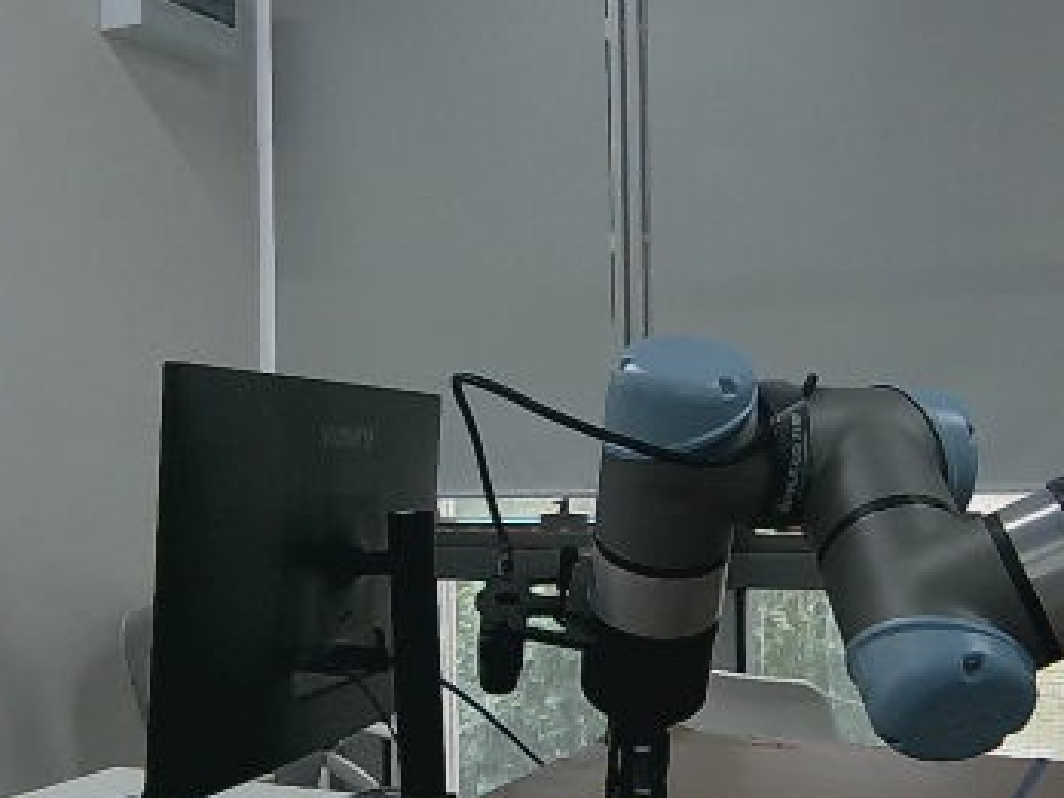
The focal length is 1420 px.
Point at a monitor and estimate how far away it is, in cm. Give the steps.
Pixel: (295, 634)
Edges: (295, 760), (304, 381)
Apparent size = sqrt((304 - 295)**2 + (760 - 381)**2) = 379 px
True size ~ 31.0 cm
Depth = focal length * true size / apparent size = 1420 * 31.0 / 379 = 116.1 cm
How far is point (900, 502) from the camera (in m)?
0.649
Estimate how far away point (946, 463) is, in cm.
68.2
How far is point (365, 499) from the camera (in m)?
1.275
